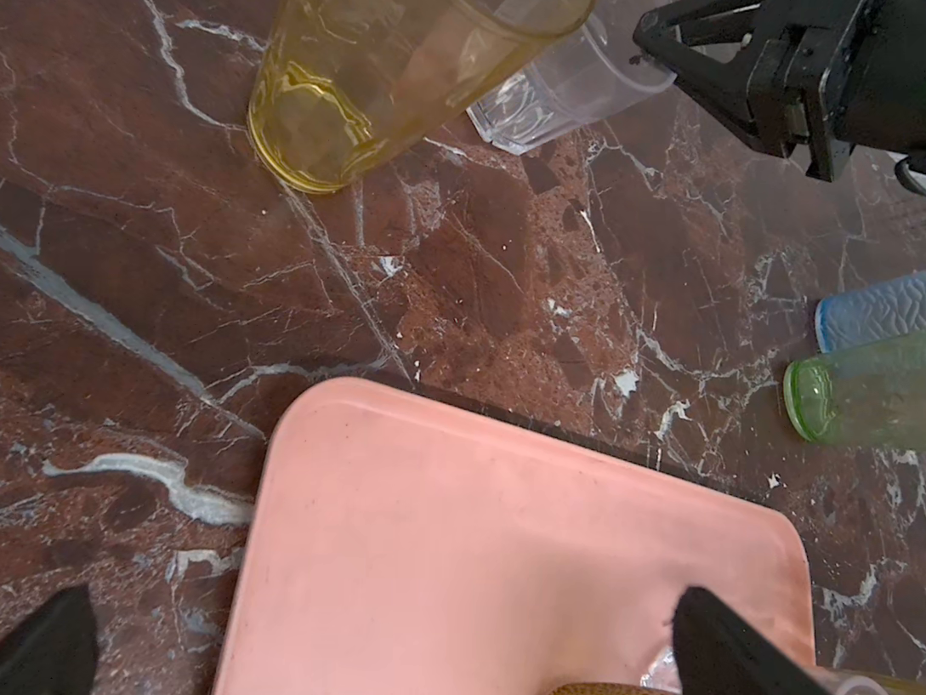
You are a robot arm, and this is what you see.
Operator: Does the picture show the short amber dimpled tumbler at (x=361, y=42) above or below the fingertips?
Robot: above
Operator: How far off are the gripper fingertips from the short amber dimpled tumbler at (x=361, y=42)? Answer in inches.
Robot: 5.7
